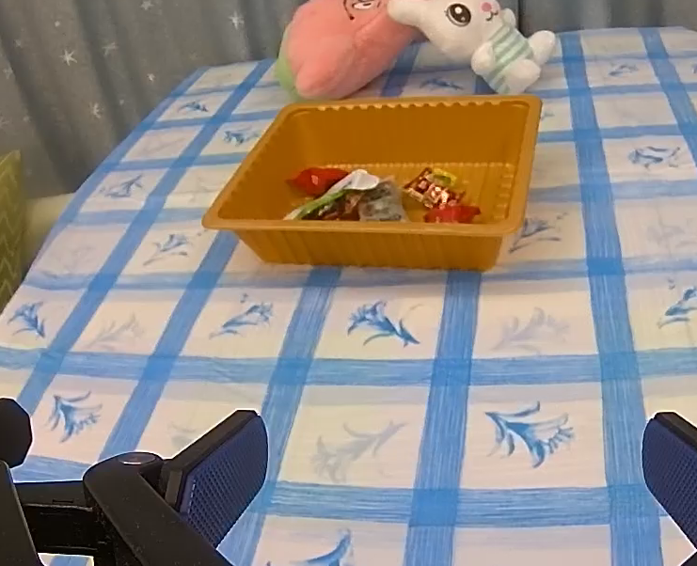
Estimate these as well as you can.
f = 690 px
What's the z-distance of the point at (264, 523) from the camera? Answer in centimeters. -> 41.8 centimeters.
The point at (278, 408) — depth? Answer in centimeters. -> Its depth is about 49.4 centimeters.
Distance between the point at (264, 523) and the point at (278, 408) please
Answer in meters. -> Estimated: 0.097 meters.
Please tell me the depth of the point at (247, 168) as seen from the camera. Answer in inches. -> 25.5 inches.
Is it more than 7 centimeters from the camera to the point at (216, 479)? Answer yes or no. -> yes
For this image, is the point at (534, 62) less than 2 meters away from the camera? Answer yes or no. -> yes
